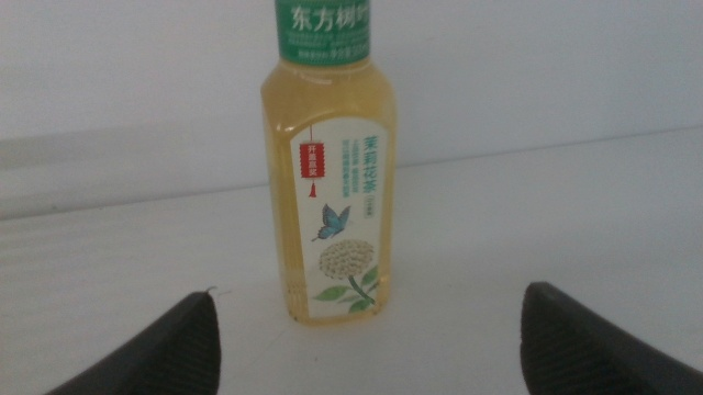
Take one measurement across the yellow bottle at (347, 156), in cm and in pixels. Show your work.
Physical span ≈ 5.9 cm
Edges: (268, 164), (393, 153)
Span in pixels = √((393 − 268)² + (164 − 153)²) = 125 px
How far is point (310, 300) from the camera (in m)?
0.266
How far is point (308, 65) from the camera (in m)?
0.206
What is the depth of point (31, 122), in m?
0.341
